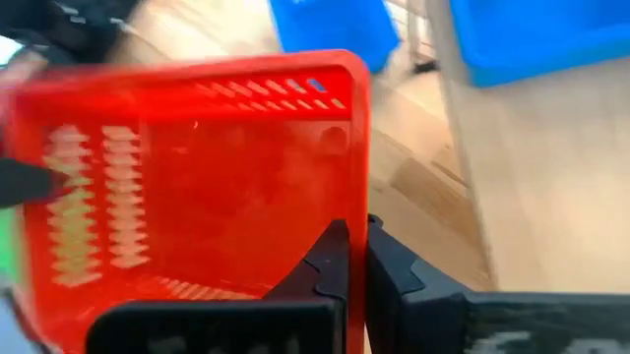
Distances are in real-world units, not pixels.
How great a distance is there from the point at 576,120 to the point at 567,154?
21 mm

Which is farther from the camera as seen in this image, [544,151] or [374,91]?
[374,91]

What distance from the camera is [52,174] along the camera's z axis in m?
0.148

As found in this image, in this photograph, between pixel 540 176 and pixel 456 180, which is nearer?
pixel 540 176

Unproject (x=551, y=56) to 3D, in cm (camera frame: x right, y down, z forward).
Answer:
(12.0, -6.3, 16.4)

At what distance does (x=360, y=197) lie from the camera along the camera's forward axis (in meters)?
0.084

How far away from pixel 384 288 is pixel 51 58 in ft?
2.053

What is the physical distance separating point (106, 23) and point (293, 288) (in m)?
0.587

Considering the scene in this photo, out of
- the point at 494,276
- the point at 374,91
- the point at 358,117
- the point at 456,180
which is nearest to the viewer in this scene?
the point at 358,117

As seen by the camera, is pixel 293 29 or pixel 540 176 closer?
pixel 540 176

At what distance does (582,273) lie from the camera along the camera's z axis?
0.553 ft

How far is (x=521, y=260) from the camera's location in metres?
0.177

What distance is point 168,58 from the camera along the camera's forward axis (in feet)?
1.514

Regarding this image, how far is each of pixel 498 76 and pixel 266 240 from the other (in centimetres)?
15.9

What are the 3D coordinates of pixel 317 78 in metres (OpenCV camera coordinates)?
(-0.001, -0.030, 0.096)

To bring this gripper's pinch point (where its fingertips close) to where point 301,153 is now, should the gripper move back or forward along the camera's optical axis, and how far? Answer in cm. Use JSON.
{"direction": "forward", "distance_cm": 4.4}

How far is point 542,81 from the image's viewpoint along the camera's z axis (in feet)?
0.619

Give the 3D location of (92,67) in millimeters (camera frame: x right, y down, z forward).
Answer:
(-350, -168, 481)

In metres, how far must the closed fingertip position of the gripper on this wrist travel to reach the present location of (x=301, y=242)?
0.053

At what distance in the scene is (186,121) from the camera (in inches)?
6.68

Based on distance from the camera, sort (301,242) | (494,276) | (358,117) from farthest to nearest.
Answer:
(494,276) → (301,242) → (358,117)

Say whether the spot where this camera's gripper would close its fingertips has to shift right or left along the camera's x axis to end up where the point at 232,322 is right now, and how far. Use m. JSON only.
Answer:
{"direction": "left", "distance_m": 0.020}

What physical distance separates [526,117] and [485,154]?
3.2 centimetres

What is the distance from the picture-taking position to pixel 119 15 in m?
0.488

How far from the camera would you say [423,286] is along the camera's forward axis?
6.3 cm

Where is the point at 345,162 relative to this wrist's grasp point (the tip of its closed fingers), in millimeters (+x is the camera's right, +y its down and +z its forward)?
(0, -25, 38)

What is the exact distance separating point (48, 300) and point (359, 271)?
0.154 metres
